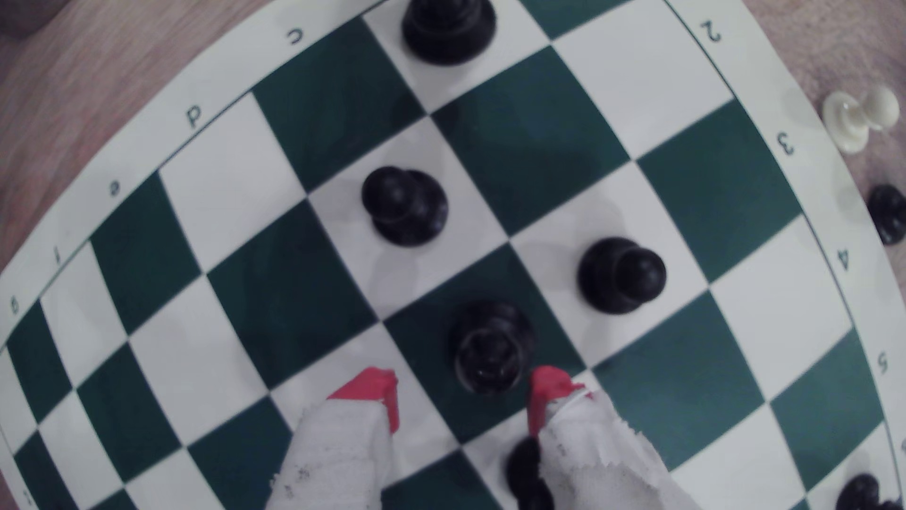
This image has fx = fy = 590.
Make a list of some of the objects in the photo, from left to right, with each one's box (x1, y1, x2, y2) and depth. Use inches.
1. green white chess board: [0, 0, 906, 510]; 5.7 in
2. black chess piece: [361, 166, 448, 247]; 4.6 in
3. black chess piece: [450, 302, 536, 395]; 4.3 in
4. black chess piece: [578, 237, 667, 314]; 4.5 in
5. white chess pawn: [822, 85, 899, 154]; 5.0 in
6. black chess piece: [867, 185, 906, 245]; 5.0 in

